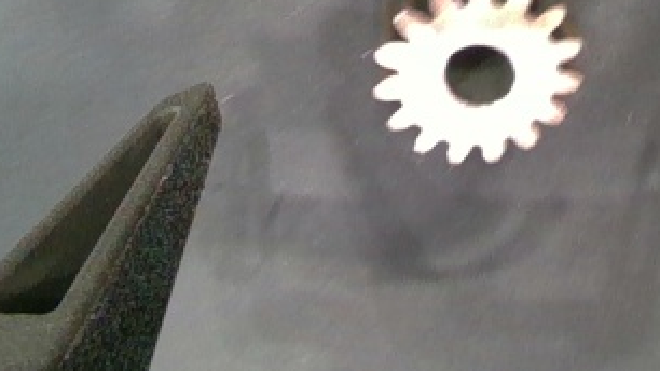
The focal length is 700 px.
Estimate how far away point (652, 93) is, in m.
0.174
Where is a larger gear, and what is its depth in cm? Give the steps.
Position in the image: (484, 26)
Endpoints: (387, 69), (561, 69)
Size in pixels = 561 - 387 = 174 px
Real size: about 3.5 cm
Depth = focal length * real size / size in pixels = 700 * 3.5 / 174 = 14.1 cm
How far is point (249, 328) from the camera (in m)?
0.210
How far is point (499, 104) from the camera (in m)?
0.145
